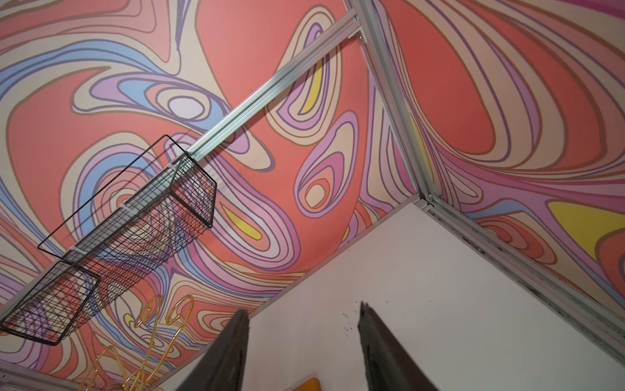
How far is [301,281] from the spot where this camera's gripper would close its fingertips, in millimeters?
628

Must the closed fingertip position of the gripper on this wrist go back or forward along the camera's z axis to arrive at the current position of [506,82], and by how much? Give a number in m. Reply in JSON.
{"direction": "forward", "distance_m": 0.166}

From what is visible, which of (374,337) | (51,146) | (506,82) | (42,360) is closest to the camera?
(374,337)

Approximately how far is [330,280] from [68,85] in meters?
0.69

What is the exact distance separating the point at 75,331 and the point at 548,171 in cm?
108.6

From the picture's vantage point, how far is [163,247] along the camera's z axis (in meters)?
0.57

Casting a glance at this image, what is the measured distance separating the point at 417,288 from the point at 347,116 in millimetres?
395

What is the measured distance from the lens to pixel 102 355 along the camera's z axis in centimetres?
66.5

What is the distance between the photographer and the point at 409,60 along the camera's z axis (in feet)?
1.30

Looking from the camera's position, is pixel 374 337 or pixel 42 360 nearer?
pixel 374 337

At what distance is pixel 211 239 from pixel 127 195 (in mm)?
213

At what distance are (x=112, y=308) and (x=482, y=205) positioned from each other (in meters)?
0.97

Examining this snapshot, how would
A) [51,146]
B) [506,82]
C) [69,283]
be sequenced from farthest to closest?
[69,283] > [51,146] > [506,82]

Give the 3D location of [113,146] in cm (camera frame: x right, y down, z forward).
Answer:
(-39.3, -9.4, 45.6)

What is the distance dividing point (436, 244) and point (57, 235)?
88.3 cm

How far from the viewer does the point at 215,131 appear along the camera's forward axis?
44.2 cm

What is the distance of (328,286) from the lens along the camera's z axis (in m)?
0.61

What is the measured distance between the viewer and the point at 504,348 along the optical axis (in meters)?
0.35

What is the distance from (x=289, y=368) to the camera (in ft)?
1.69

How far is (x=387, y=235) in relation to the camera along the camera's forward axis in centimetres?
60.6

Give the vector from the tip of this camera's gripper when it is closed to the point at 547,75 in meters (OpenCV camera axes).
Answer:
(0.246, -0.162, 0.124)

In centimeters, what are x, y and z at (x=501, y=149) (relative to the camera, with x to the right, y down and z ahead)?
(30.0, -6.4, 32.7)

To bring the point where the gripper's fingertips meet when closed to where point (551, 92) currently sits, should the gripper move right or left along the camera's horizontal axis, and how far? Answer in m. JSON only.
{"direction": "right", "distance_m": 0.256}

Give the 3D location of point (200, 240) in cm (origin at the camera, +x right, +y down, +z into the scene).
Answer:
(-27.4, 11.4, 58.9)

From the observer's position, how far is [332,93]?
492mm

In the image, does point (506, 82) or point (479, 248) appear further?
point (479, 248)

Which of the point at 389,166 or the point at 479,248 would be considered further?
the point at 389,166
